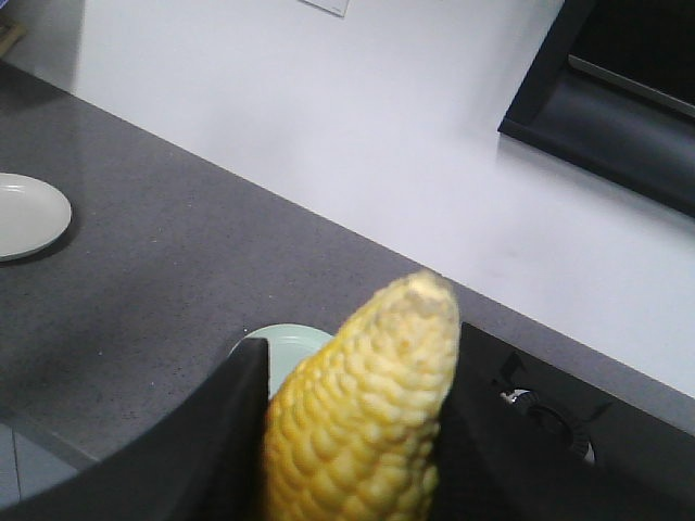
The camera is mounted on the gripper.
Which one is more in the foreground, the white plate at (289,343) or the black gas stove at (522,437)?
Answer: the black gas stove
